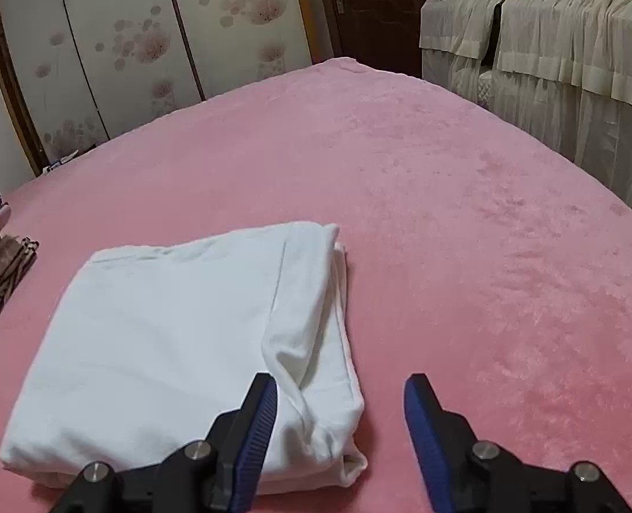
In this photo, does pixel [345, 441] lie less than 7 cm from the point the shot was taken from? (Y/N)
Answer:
N
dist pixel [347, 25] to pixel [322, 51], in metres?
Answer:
0.700 m
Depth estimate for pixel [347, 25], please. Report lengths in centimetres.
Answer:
236.7 cm
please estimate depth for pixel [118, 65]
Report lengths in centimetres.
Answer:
177.5 cm
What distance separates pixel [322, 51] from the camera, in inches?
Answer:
77.6 in
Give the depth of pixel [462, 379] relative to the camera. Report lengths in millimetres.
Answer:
170 mm
